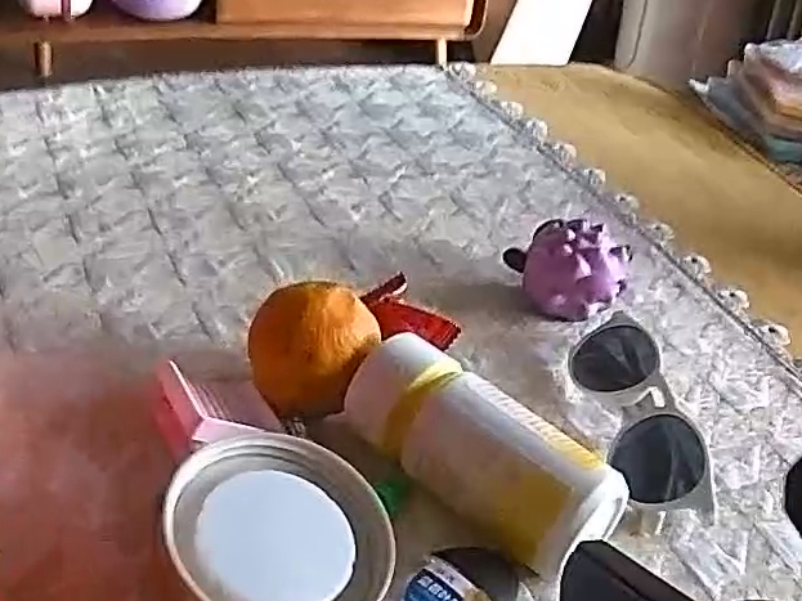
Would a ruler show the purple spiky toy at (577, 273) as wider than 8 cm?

No

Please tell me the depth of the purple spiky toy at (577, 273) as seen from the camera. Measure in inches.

~17.2 in

